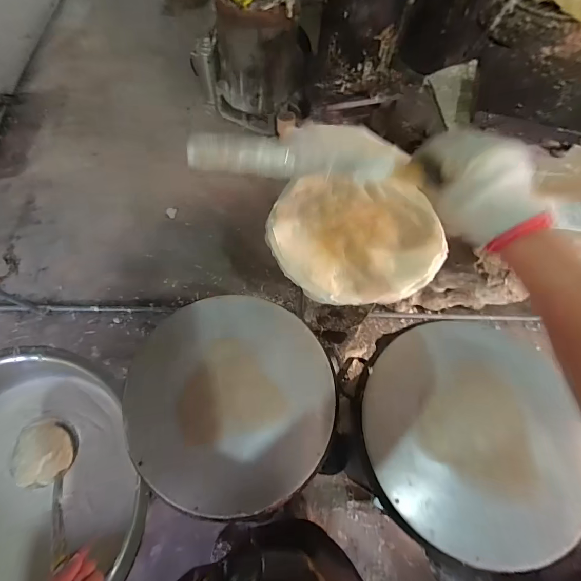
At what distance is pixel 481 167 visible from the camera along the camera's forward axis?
334mm

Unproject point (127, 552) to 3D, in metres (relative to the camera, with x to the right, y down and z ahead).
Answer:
(-0.294, 0.469, 0.617)

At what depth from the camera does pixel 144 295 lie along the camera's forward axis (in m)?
1.580

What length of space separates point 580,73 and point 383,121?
1.167m

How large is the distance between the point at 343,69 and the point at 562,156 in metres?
1.097

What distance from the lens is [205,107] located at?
2164mm

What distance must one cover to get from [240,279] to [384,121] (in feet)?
4.426

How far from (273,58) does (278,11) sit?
0.187 metres

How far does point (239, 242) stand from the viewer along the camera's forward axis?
176.3 centimetres

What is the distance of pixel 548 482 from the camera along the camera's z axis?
2.064 ft

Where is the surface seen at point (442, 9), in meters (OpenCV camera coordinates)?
(0.701, -1.309, 1.644)

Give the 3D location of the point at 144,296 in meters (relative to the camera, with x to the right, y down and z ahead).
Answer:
(-0.686, 0.028, 1.579)

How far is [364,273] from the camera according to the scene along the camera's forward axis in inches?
30.20

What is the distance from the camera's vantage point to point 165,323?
701 millimetres

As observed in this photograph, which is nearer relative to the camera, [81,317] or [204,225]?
[81,317]

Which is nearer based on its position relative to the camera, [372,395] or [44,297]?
[372,395]

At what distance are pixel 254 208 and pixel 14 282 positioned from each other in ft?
3.948

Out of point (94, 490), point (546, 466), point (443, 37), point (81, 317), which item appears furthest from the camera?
point (443, 37)

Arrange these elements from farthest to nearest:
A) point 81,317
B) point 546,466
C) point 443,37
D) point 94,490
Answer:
point 443,37 > point 81,317 > point 94,490 > point 546,466

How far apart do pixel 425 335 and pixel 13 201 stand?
2.145 metres

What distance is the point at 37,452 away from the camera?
0.512 metres

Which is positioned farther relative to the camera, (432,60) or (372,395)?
(432,60)

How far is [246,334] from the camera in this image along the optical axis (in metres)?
0.765
